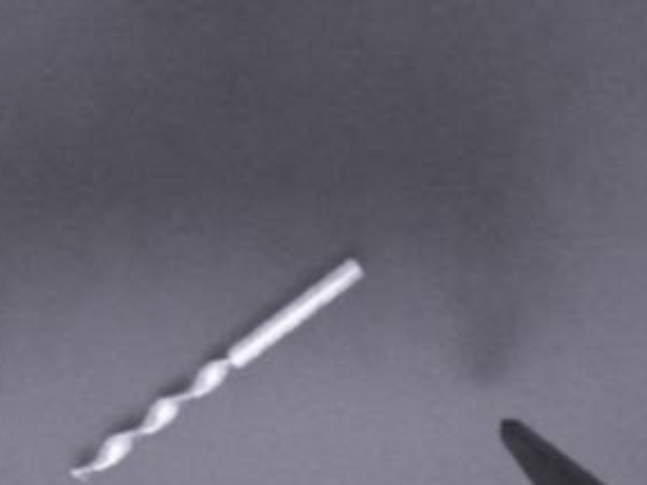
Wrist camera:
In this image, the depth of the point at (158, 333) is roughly 16.0 centimetres.
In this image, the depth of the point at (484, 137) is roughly 16.2 centimetres.
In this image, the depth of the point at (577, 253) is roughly 17.0 centimetres.
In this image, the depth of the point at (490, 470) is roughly 17.6 centimetres.
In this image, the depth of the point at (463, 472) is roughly 17.5 centimetres.
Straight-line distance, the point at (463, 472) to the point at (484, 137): 7.6 centimetres.
